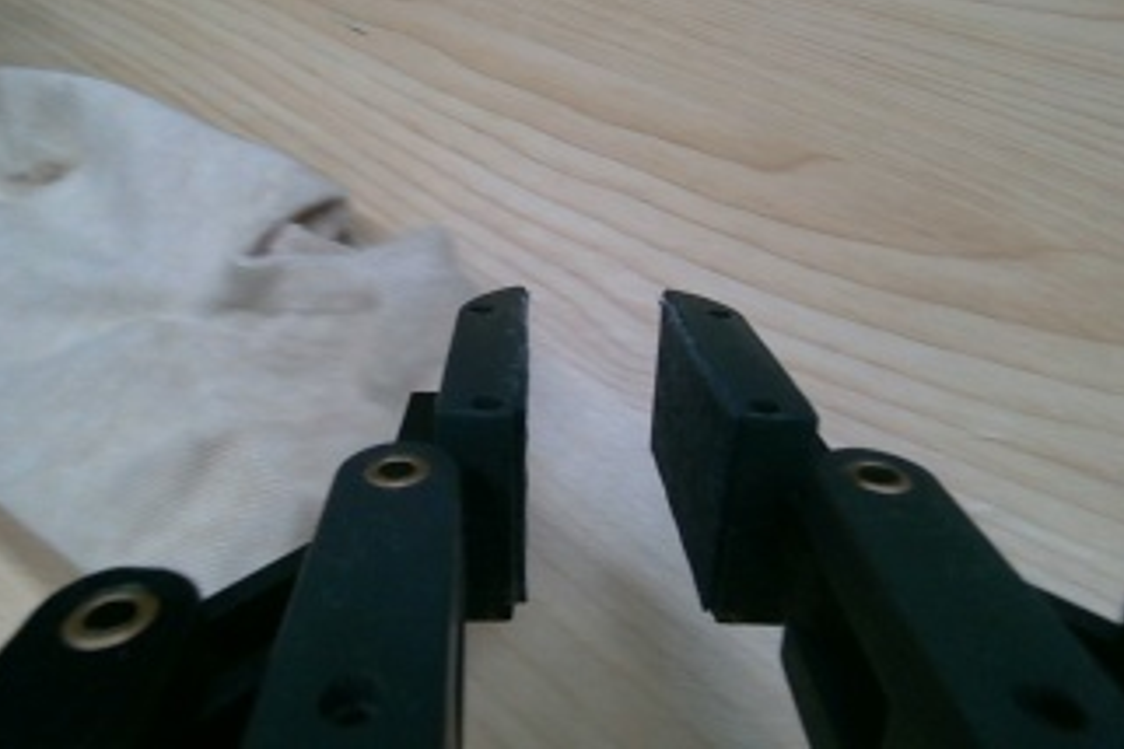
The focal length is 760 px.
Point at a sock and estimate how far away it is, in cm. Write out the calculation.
Location: (106, 292)
Edge pixels: (12, 515), (199, 123)
Apparent size = sqrt((199 - 12)**2 + (515 - 123)**2) = 434 px
Actual size ~ 8.7 cm
Distance = focal length * actual size / apparent size = 760 * 8.7 / 434 = 15.2 cm
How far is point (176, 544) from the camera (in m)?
0.108
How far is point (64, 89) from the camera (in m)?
0.173
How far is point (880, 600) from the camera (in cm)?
5.6
